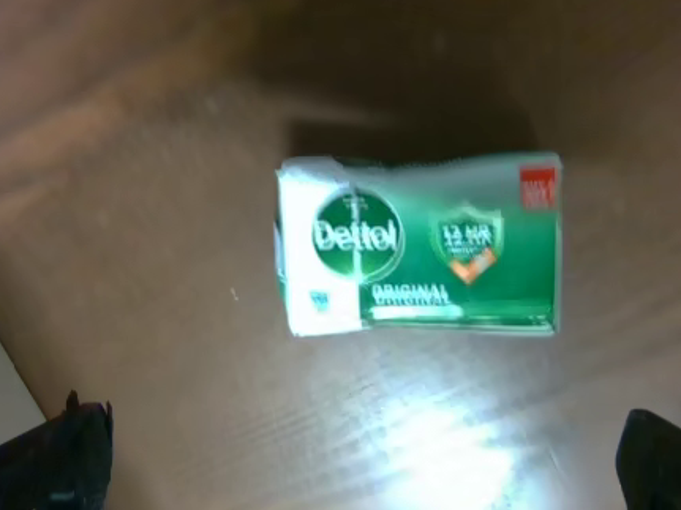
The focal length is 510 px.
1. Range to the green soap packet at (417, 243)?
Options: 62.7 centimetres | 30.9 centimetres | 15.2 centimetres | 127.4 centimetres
15.2 centimetres
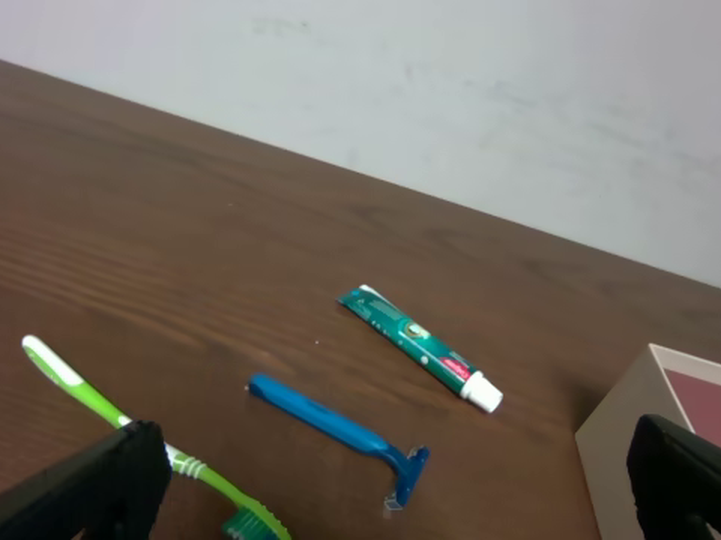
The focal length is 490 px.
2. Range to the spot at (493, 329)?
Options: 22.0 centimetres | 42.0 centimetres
42.0 centimetres
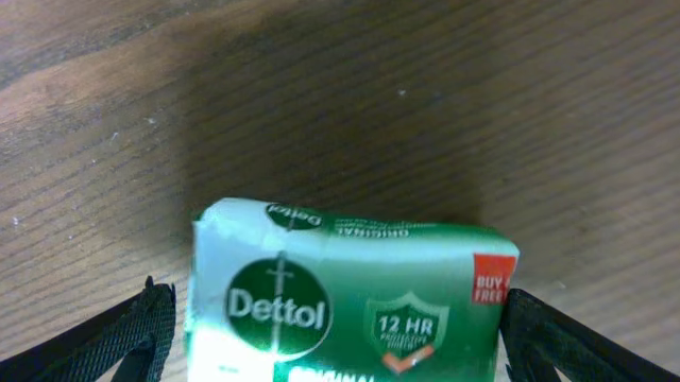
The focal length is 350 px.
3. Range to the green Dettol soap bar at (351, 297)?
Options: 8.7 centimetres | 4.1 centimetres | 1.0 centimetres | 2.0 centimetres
8.7 centimetres
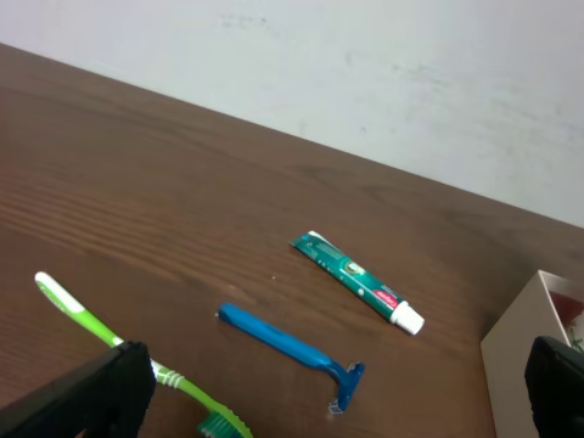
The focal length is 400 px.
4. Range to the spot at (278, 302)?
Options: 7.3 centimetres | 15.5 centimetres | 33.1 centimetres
33.1 centimetres
